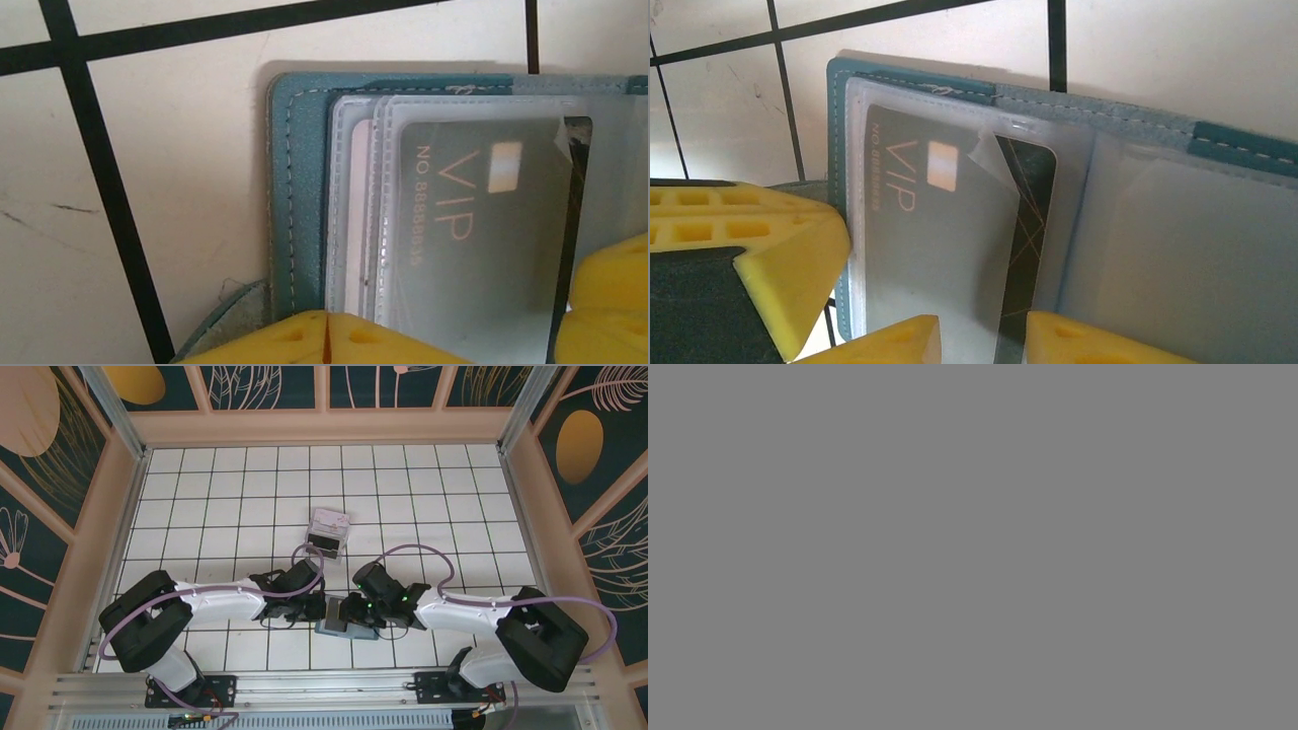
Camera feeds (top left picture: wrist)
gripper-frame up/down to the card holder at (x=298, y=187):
0.030 m up.
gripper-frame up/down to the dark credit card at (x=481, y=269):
0.005 m up.
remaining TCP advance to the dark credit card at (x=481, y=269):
0.014 m.
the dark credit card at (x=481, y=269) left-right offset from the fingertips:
0.035 m to the right.
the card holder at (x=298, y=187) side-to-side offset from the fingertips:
0.006 m to the left.
